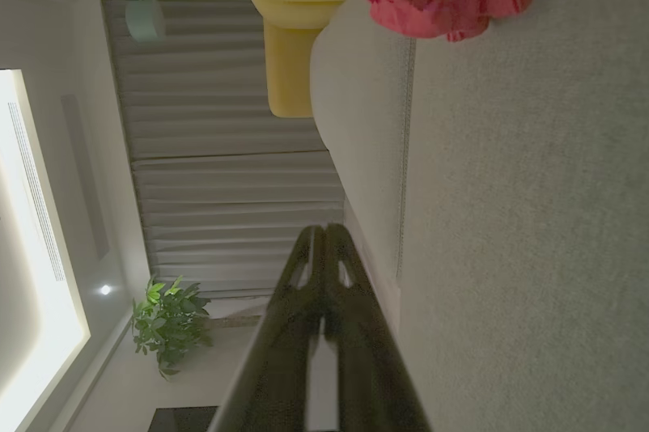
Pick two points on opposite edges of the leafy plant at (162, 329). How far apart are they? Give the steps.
Real size ≈ 66.1 cm
Endpoints: (136, 351), (202, 297)
Size in the image = √((202 − 136)² + (351 − 297)²) = 85 px
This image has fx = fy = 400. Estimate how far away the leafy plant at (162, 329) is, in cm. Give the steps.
Distance = focal length × real size / size in the image = 400 × 66.1 / 85 = 311.1 cm
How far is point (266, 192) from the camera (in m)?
3.74
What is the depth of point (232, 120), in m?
3.49
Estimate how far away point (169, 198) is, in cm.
364.2
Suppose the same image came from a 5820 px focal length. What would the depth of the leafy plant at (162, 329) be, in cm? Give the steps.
Distance = focal length × real size / size in the image = 5820 × 66.1 / 85 = 4525.9 cm
